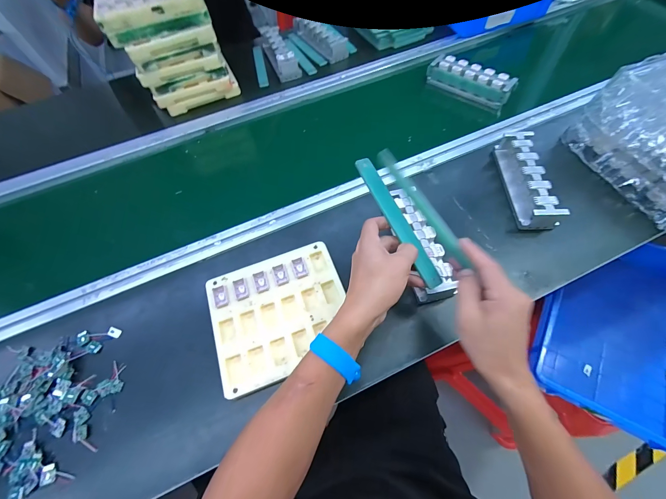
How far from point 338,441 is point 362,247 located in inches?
12.81

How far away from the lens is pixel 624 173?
0.51 meters

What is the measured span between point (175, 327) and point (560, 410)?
32.16 inches

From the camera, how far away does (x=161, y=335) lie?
0.45 metres

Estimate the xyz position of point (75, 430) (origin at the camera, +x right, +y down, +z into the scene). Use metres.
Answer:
(-0.344, 0.242, 0.379)

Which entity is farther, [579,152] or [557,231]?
[579,152]

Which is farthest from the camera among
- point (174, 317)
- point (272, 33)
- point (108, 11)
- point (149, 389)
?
point (272, 33)

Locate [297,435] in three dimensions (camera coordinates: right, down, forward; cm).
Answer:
(-3.4, 17.7, 27.0)

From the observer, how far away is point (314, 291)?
435mm

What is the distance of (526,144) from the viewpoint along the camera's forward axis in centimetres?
52.3

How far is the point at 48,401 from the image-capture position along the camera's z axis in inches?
15.62

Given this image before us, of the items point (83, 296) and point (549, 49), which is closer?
point (83, 296)

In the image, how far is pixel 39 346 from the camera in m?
0.44

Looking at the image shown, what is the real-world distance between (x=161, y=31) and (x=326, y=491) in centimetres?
84.8

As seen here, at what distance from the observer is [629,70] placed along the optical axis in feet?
1.53

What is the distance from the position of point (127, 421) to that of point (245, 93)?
0.73m

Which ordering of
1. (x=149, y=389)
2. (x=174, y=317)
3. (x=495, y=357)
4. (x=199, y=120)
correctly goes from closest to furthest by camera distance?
(x=495, y=357)
(x=149, y=389)
(x=174, y=317)
(x=199, y=120)

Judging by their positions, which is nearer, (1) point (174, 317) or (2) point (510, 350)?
(2) point (510, 350)

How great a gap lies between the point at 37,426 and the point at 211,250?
32.5cm

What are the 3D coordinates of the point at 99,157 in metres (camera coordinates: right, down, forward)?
(-0.528, -0.209, 0.643)

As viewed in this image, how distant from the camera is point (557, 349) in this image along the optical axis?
2.052ft

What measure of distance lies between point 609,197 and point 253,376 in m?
0.69

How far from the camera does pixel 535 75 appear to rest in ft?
3.42
